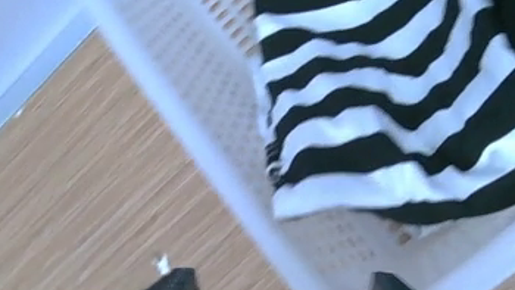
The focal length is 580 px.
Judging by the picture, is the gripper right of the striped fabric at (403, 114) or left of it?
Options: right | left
left
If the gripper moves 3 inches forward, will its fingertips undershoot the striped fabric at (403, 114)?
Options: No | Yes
Yes
